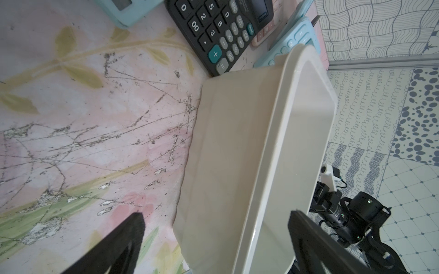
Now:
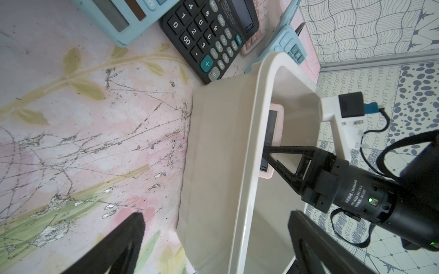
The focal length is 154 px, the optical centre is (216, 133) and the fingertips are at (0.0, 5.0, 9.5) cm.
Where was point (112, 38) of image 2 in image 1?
[112, 17]
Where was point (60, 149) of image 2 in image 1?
[52, 141]
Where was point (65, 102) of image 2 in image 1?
[57, 89]
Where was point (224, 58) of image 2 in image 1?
[233, 49]
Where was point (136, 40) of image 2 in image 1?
[139, 22]
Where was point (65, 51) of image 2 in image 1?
[57, 29]
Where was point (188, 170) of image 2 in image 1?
[191, 166]
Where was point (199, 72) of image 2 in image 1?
[206, 63]
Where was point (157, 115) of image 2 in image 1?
[159, 108]
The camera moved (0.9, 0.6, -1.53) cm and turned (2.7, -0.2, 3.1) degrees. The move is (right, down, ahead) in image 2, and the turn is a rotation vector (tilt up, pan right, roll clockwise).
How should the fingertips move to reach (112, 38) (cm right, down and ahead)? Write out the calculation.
In image 1: (112, 17)
Lens distortion: small
With the camera's turn undone = (112, 17) rotated by (-2.7, 0.2, -3.1) degrees = (110, 34)
Disparity in y = 34 − 38 = -4 px, too small to triangulate
Depth ≈ 14.5 cm
Right of the camera ≈ -9.8 cm
Down from the camera ≈ -8.4 cm
From the fingertips = (right, down, depth) − fingertips = (-9.8, -8.4, 14.5) − (0.0, 5.0, 9.5) = (-9.8, -13.4, 5.0) cm
If I closed now, would that point be between the fingertips? no
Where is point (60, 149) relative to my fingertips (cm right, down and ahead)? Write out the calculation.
In image 1: (52, 141)
Lens distortion: small
With the camera's turn undone = (52, 141) rotated by (-2.7, 0.2, -3.1) degrees = (53, 157)
Disparity in y = 157 − 149 = 8 px, too small to triangulate
Depth ≈ 15.5 cm
Right of the camera = (x − centre x) × depth / focal length = (60 − 216) × 15.5 / 154 = -15.7 cm
Down from the camera = (y − centre y) × depth / focal length = (149 − 133) × 15.5 / 154 = 1.6 cm
From the fingertips = (right, down, depth) − fingertips = (-15.7, 1.6, 15.5) − (0.0, 5.0, 9.5) = (-15.7, -3.4, 6.0) cm
If I closed now, would that point be between the fingertips? no
